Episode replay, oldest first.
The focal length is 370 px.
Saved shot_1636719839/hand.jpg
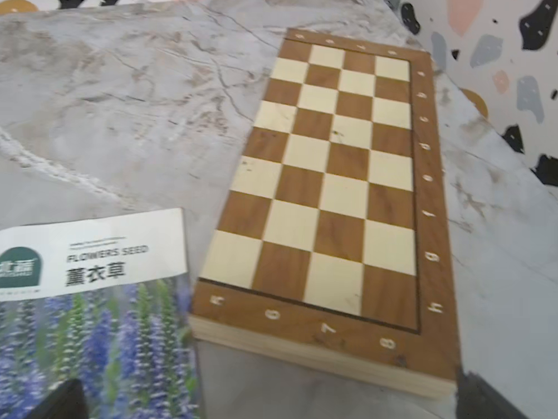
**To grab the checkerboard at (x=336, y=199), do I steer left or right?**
Right.

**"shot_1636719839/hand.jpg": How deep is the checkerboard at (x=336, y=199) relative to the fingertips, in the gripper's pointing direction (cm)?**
Around 12.2 centimeters.

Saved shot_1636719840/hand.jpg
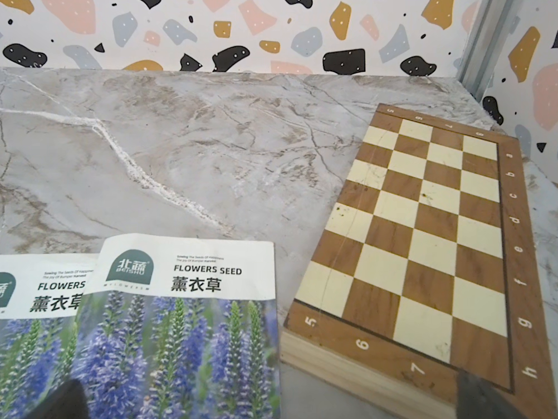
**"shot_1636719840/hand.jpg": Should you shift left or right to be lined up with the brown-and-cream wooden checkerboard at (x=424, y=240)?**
Right.

